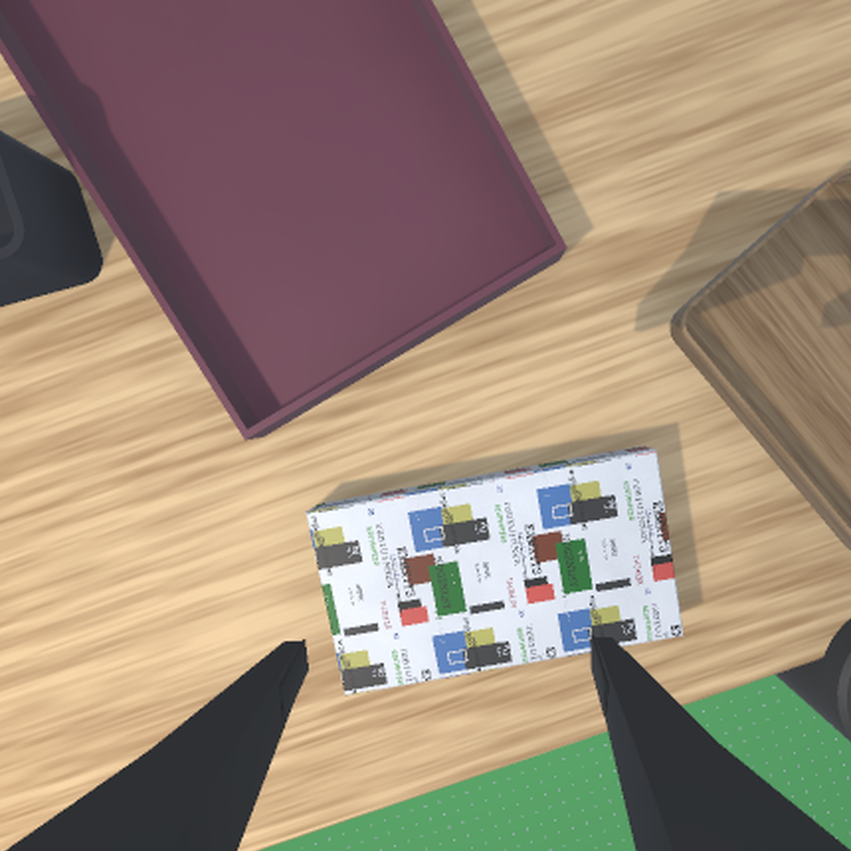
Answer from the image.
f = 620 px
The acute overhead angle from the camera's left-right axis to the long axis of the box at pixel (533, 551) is 10 degrees.
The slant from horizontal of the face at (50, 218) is 90 degrees.
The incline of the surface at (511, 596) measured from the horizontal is 0 degrees.
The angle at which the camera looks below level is 85 degrees.
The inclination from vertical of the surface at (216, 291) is 90 degrees.
